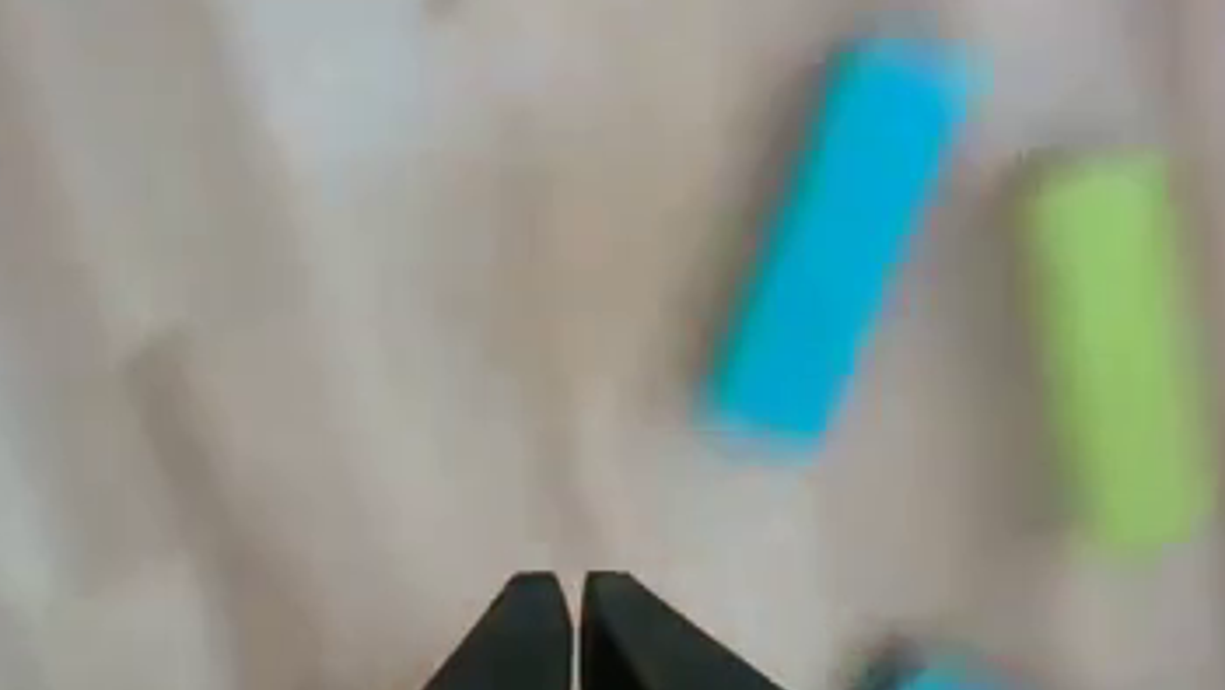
What's the range from the camera to the yellow-green block in mm? A rough figure will do.
It's 212 mm away.
The yellow-green block, length end to end in mm? A rough figure will do.
Maybe 76 mm.
